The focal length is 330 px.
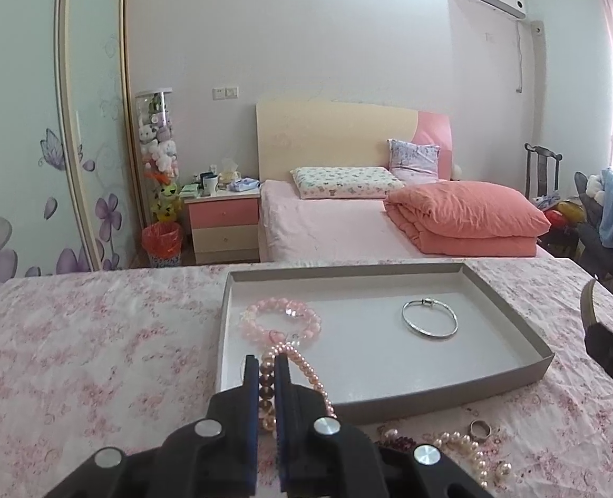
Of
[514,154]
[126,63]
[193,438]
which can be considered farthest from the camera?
[514,154]

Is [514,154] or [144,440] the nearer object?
[144,440]

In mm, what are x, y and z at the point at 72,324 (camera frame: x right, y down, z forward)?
(-287, 88, 315)

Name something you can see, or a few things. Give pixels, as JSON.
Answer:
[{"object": "pink pearl bracelet", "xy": [302, 370]}]

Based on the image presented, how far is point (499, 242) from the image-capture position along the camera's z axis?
4.055 ft

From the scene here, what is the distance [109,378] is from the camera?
0.819ft

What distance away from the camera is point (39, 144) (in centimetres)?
93.8

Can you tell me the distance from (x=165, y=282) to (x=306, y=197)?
148.8cm

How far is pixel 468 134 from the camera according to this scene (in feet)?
7.912

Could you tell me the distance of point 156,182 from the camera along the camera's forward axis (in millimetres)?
1964

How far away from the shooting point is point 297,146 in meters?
2.161

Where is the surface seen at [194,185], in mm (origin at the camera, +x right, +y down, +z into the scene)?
(-734, -440, 2050)

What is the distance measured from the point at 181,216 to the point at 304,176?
0.860 metres

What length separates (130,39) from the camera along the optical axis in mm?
1686

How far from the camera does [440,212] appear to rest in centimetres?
119.8

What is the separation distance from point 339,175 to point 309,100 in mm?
604

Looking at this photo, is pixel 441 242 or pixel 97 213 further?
pixel 97 213

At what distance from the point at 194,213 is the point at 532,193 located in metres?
2.625
